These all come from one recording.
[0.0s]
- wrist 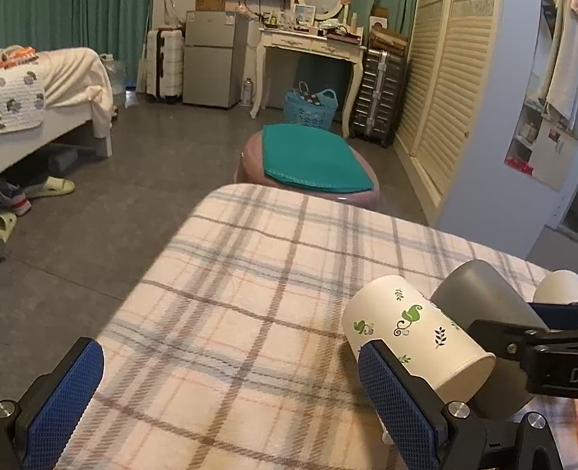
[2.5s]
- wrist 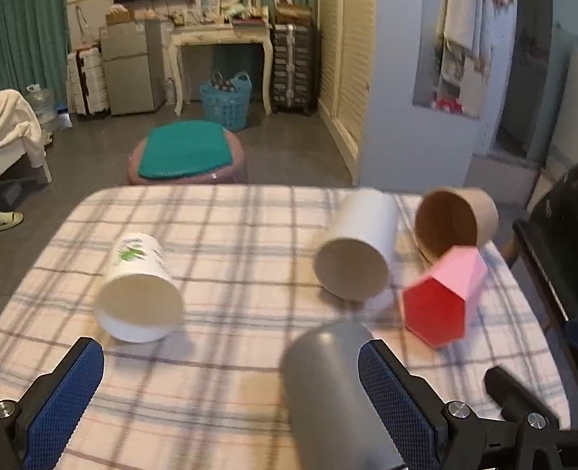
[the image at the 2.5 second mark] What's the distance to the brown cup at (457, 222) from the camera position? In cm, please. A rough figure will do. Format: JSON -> {"value_cm": 37}
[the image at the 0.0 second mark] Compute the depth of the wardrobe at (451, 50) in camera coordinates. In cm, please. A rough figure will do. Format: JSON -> {"value_cm": 138}
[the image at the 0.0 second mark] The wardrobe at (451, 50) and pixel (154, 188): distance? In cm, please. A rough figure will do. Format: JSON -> {"value_cm": 170}
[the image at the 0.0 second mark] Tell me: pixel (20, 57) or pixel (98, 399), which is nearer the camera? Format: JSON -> {"value": "pixel (98, 399)"}
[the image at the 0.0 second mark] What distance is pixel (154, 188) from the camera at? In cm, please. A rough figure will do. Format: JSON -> {"value_cm": 129}
